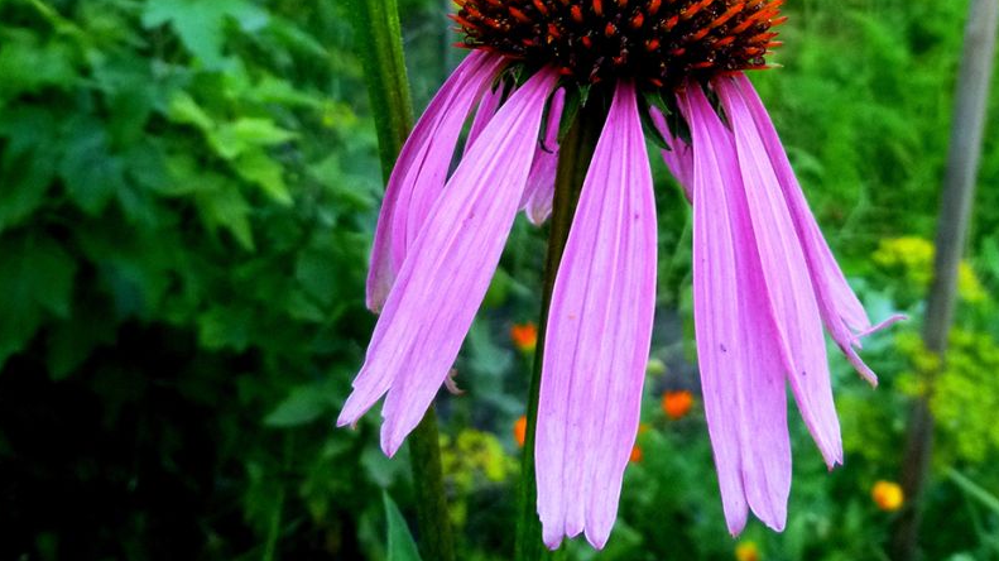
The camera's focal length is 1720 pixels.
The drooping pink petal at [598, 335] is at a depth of 18.8 cm.
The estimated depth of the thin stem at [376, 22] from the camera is 19.4 cm.
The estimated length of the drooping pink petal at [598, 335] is 4.9 cm.
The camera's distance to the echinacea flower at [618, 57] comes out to 20.4 cm.
